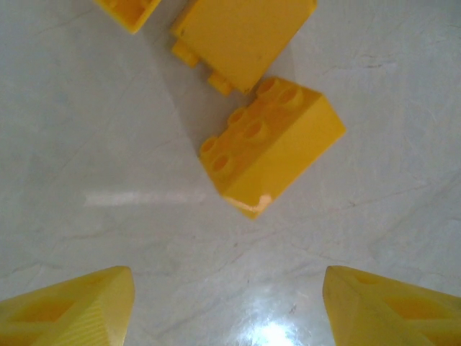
What's the horizontal offset of the small yellow plastic brick at [270, 148] from the tool tip in this view?
Answer: 0.5 inches to the right
From this vantage point, how far off is the small yellow plastic brick at [270, 148]?
A. 2.0 inches
B. 3.7 inches
C. 6.6 inches
Answer: B
